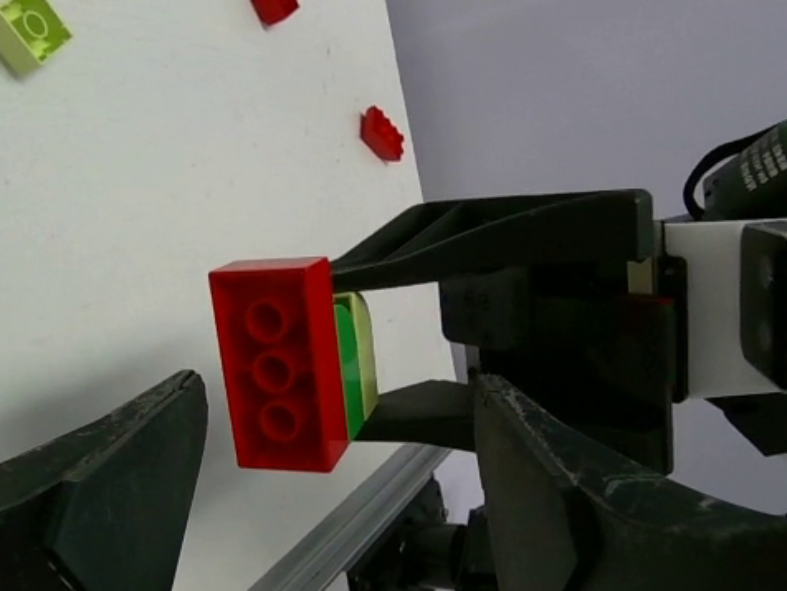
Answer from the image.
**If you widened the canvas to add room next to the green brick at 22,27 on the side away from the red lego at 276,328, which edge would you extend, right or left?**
left

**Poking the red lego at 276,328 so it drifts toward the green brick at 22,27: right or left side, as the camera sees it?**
right

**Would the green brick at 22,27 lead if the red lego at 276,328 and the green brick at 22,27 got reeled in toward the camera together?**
no

